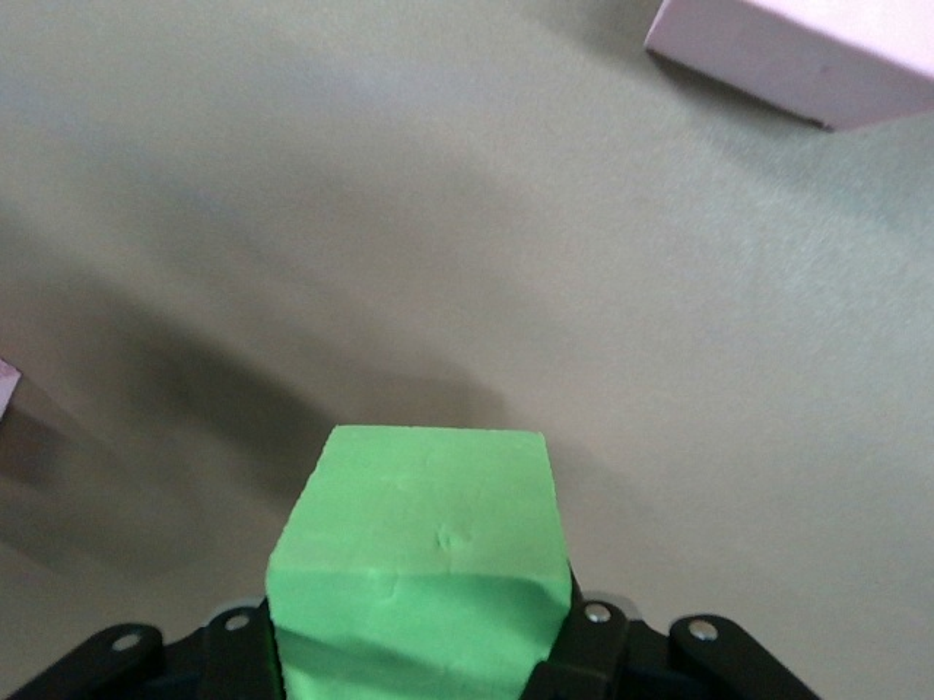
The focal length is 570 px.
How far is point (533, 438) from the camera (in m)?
0.155
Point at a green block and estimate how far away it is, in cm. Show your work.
Position in the image: (419, 576)
Endpoints: (270, 562), (566, 562)
Span in pixels = 566 − 270 = 296 px
Physical span ≈ 5.7 cm
Distance from the camera = focal length × physical span / span in pixels = 570 × 5.7 / 296 = 11.0 cm
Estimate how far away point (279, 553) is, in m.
0.110
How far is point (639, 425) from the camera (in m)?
0.194
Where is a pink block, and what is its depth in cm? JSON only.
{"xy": [848, 64], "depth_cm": 12.0}
